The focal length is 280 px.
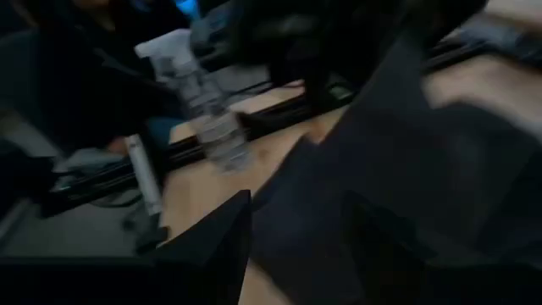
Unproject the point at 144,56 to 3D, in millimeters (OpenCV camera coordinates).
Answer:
(-181, -139, 386)

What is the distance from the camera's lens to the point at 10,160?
0.49m

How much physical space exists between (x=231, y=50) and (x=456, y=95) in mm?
503

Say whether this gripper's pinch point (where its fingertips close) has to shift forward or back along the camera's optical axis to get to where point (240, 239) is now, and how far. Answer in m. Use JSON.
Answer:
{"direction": "back", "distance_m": 0.027}

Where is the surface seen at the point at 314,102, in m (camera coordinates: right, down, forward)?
(0.088, -0.107, 0.574)

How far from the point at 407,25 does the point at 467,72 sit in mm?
495

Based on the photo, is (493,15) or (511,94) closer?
(511,94)

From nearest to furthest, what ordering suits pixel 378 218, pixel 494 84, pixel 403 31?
pixel 378 218, pixel 403 31, pixel 494 84

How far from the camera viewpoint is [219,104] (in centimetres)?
46.9

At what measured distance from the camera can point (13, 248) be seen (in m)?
1.83

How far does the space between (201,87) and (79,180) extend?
1.264ft

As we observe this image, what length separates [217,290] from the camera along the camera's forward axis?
0.06m

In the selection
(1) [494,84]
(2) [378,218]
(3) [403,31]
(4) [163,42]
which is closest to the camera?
(2) [378,218]

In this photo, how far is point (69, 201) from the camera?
1.895ft

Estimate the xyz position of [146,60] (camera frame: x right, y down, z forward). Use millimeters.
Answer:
(-182, -134, 392)

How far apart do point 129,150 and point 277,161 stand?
27.8 centimetres

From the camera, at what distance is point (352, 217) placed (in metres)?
0.09

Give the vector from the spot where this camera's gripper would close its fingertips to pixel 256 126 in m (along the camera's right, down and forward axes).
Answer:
(-0.044, -0.075, 0.459)

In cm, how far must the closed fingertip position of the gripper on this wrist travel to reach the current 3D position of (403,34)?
13.7

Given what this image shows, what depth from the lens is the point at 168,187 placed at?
54.4 cm

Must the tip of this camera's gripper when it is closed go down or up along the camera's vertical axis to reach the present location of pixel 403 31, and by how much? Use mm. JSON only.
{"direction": "up", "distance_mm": 97}

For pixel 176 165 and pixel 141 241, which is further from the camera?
pixel 176 165

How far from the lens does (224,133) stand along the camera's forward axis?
47.2 centimetres

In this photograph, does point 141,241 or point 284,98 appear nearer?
point 141,241

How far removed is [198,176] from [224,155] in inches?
3.53

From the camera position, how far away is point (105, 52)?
1.416 feet

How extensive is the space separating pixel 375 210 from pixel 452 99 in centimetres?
53.0
